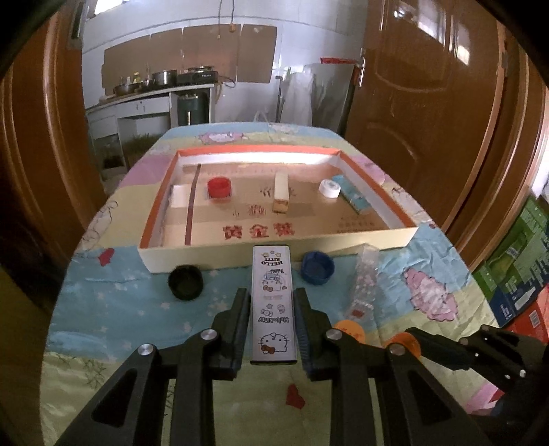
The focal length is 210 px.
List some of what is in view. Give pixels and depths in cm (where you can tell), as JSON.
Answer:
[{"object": "blue box", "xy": [353, 197], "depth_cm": 27.6}, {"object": "red cap", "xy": [219, 187], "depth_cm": 24.6}, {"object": "long white Hello Kitty box", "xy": [273, 298], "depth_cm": 11.8}, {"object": "shallow cardboard tray", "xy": [229, 252], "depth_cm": 17.2}, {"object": "black cap", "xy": [185, 281], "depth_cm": 16.3}, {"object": "clear patterned box", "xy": [365, 281]}]

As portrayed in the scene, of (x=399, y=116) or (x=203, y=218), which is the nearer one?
(x=203, y=218)

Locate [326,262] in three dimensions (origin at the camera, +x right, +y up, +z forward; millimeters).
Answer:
(50, -21, 189)

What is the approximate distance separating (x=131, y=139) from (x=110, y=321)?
6.656 feet

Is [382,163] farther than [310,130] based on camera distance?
Yes

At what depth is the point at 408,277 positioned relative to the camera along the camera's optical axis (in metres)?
0.197

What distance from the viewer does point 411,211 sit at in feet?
0.995

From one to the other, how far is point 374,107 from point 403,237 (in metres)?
0.884

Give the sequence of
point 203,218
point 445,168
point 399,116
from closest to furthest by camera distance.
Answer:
1. point 203,218
2. point 445,168
3. point 399,116

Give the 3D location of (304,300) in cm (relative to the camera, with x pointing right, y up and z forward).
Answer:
(1.7, -3.2, 10.6)

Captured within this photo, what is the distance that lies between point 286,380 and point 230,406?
1.71 inches

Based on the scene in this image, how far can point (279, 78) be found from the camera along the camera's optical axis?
63.89 inches

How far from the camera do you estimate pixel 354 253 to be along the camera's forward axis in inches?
8.34

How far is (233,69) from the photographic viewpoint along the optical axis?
1.477 metres

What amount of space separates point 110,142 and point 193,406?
2140 mm

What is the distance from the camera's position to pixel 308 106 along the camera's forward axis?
1.252 m

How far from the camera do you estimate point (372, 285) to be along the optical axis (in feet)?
0.543

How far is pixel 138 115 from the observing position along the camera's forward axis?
131.5 cm
